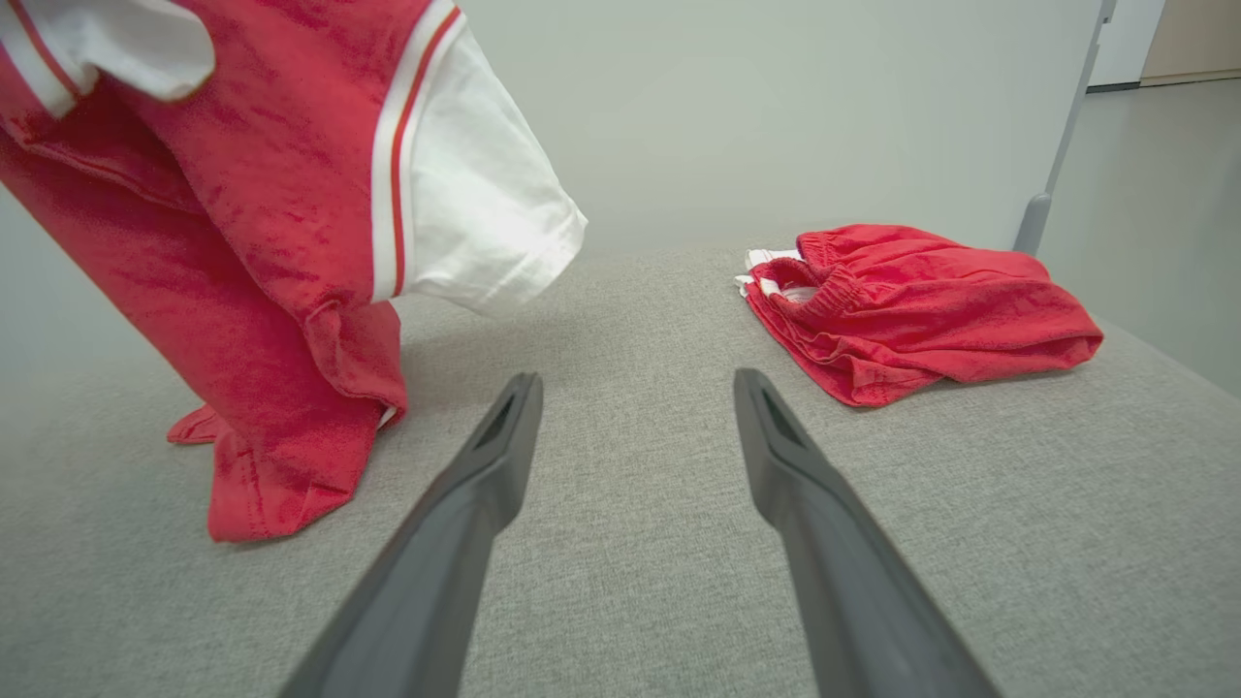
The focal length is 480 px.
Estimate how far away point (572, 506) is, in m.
0.217
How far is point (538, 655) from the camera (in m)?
0.170
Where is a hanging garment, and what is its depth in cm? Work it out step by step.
Position in the image: (281, 223)
Endpoints: (104, 292), (488, 64)
Span in pixels = sqrt((488 - 104)^2 + (292 - 64)^2) = 447 px
Real span ≈ 18.6 cm
Depth = focal length * real span / span in pixels = 480 * 18.6 / 447 = 20.0 cm
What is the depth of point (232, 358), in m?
0.205
